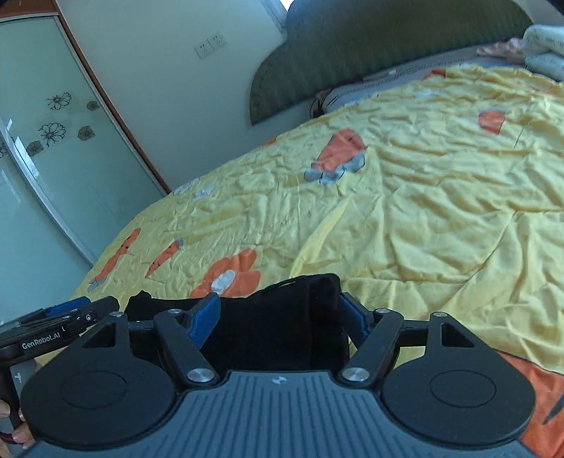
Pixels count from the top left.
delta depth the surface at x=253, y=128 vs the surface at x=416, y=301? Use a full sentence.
The extra depth of the surface at x=253, y=128 over the surface at x=416, y=301 is 126.8 cm.
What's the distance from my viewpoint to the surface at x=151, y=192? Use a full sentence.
The camera sees the surface at x=151, y=192 at a depth of 154.8 cm.
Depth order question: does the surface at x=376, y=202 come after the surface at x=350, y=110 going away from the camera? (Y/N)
N
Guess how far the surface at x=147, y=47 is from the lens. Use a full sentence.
The z-distance from the camera to the surface at x=147, y=47 is 112.9 cm.
